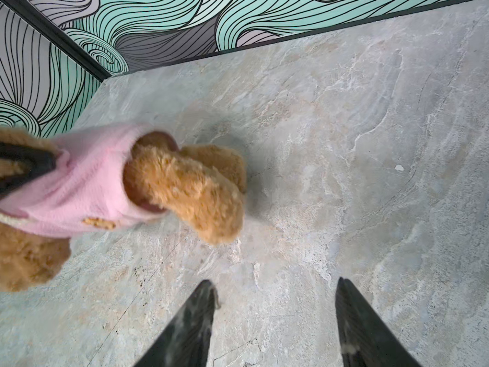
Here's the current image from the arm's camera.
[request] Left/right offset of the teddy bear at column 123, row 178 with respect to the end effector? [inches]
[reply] Looks like 5.4in left.
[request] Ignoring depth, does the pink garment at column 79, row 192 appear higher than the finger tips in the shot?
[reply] Yes.
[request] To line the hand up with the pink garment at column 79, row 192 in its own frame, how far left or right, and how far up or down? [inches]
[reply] It's 6.7in left and 1.1in down in the gripper's frame.
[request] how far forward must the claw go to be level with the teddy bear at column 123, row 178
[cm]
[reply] Estimated 12.5cm.
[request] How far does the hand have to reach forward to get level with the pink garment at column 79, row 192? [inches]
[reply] 4.4in ahead.
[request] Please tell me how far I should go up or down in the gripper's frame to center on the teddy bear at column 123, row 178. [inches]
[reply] The gripper's vertical error to the teddy bear at column 123, row 178, expressed in its own frame, is 0.9in down.
